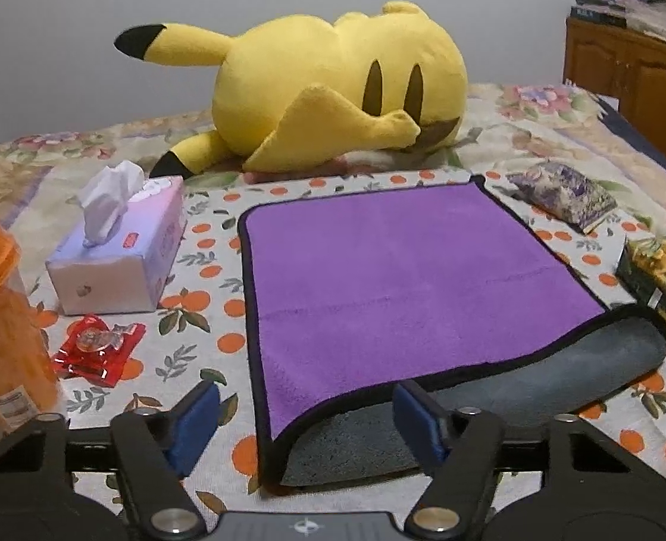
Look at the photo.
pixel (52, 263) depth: 30.4 cm
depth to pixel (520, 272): 37.1 cm
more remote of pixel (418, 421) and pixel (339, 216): pixel (339, 216)
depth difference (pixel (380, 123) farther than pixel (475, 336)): 24.5 cm
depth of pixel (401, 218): 45.3 cm
